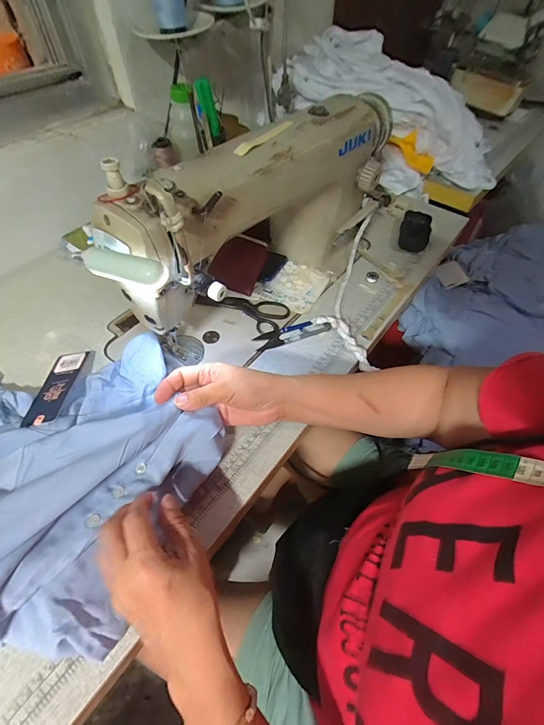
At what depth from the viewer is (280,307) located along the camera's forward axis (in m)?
0.535

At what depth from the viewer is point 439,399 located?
0.379 metres

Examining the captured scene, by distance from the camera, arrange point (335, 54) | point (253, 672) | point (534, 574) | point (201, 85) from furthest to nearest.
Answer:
point (335, 54)
point (201, 85)
point (253, 672)
point (534, 574)

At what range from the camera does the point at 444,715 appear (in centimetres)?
18.7

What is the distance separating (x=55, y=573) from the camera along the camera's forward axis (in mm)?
282

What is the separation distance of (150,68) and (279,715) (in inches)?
36.86

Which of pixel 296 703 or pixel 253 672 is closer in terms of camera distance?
pixel 296 703

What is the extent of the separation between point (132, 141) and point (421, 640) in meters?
0.775

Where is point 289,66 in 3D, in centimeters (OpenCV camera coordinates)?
(3.5, -59.8, 69.0)

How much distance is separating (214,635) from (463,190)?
0.928 metres

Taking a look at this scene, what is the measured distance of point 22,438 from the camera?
14.24 inches

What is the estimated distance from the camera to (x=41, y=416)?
388 millimetres

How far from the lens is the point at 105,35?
1.746 ft

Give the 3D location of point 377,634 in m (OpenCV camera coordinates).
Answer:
(0.075, 0.195, 0.244)

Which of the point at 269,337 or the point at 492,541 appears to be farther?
the point at 269,337

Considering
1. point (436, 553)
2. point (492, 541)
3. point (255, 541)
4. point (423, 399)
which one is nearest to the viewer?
point (492, 541)

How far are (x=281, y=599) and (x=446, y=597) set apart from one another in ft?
0.874

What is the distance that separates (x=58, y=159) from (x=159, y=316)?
352mm

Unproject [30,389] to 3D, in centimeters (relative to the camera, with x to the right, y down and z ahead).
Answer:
(-30.9, 3.5, 43.8)

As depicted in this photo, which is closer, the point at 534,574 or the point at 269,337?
the point at 534,574

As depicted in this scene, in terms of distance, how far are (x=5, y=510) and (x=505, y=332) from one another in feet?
2.451

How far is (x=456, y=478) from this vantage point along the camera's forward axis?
10.89 inches

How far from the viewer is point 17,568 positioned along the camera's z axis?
0.273 meters
